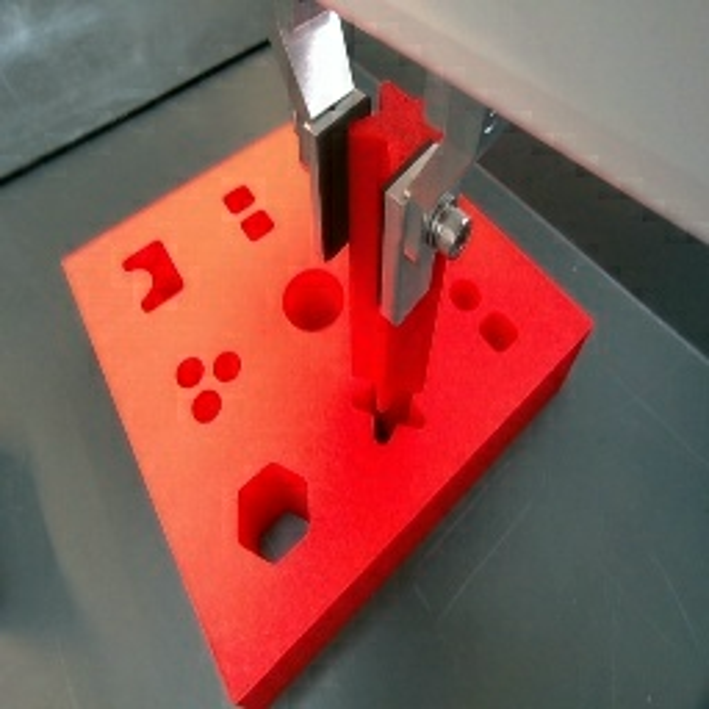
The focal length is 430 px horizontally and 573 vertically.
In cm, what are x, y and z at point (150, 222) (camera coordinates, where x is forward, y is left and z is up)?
(28.4, 12.9, 6.5)

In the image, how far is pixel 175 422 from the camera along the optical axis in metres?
0.219

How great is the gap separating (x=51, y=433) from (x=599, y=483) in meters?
0.339

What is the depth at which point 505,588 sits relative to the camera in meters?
0.227

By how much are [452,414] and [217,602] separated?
127 millimetres

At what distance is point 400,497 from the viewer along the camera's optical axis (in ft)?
0.655

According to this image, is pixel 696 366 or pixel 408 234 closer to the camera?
pixel 408 234

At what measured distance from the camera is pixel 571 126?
0.064m

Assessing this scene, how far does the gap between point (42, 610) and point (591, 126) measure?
28.8 cm

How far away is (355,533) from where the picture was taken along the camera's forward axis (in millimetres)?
193

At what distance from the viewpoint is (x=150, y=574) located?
0.770 feet

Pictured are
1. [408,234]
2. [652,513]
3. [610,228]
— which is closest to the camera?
[408,234]

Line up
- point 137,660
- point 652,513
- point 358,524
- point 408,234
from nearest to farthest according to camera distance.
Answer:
point 408,234, point 358,524, point 137,660, point 652,513

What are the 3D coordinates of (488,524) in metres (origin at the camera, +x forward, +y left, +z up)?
(0.242, -0.080, -0.072)

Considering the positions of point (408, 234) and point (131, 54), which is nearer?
point (408, 234)

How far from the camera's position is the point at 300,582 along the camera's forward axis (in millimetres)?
184

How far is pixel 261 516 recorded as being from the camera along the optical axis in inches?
9.02

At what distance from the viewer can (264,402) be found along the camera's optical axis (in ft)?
0.730

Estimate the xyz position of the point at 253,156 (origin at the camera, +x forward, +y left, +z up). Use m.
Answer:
(0.311, 0.067, 0.107)

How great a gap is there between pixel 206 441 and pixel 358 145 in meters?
0.137

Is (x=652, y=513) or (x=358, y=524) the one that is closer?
(x=358, y=524)

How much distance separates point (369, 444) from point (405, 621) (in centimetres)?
7.3

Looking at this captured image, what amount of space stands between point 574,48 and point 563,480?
0.232 metres
